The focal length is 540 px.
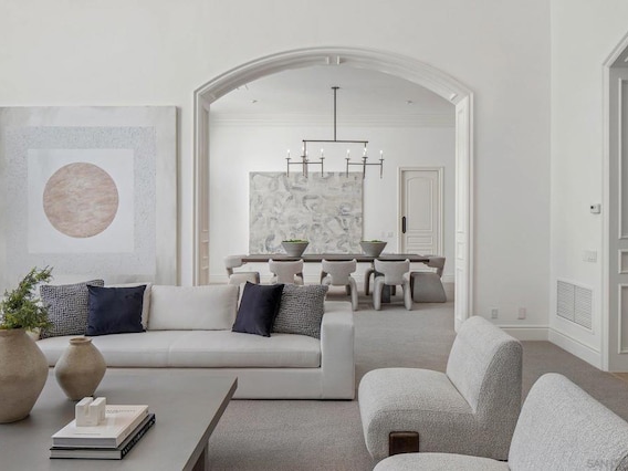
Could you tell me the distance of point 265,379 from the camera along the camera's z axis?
3761mm

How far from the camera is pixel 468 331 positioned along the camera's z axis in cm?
293

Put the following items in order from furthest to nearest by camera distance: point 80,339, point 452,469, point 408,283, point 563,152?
point 408,283 > point 563,152 > point 80,339 > point 452,469

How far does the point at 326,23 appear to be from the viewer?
5.59 m

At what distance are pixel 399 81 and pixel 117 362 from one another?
6.18 meters

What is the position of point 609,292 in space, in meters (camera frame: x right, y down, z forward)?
(2.46, 0.47, 4.51)

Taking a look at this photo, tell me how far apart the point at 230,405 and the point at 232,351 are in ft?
1.18

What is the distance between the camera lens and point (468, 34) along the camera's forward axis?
18.5 feet

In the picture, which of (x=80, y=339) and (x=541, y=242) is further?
(x=541, y=242)

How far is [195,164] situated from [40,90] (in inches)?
69.3

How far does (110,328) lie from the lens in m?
4.05

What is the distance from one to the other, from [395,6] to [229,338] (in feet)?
12.5

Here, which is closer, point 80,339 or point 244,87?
point 80,339

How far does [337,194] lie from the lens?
35.2 feet

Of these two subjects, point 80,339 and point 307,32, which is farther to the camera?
point 307,32

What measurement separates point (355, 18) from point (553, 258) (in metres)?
3.19

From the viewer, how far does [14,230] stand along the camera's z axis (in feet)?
18.4

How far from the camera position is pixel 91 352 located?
8.37 feet

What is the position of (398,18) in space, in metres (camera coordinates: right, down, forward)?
(0.87, -2.24, 5.62)

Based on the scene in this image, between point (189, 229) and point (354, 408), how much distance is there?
280 centimetres

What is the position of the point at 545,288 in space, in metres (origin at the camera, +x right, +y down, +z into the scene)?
(2.40, 0.54, 5.63)

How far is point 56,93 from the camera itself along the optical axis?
5.60 metres

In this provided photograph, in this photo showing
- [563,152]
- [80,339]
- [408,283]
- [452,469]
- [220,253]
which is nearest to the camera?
[452,469]
